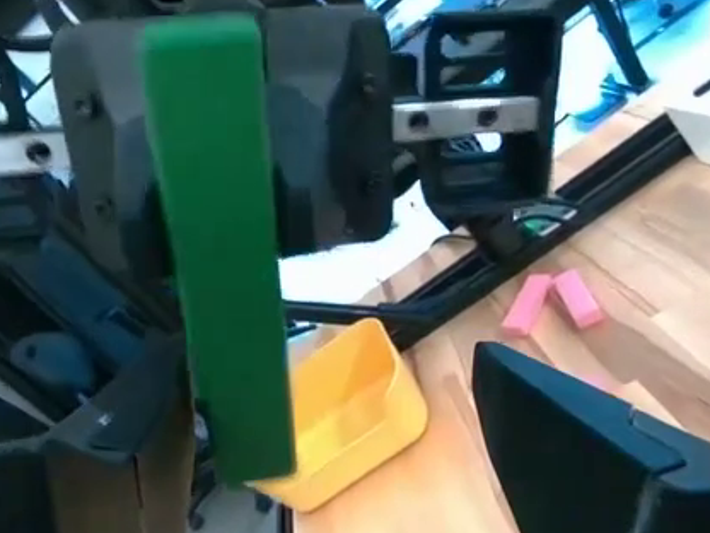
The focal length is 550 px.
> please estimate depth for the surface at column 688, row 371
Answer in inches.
17.4 in, roughly.
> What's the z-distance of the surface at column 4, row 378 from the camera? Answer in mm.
Its depth is about 2351 mm.
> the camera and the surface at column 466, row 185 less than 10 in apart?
Yes.
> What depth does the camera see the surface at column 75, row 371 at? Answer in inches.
81.7 in, roughly.
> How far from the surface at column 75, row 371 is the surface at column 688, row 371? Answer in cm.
213.7 cm
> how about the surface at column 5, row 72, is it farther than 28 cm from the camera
No.
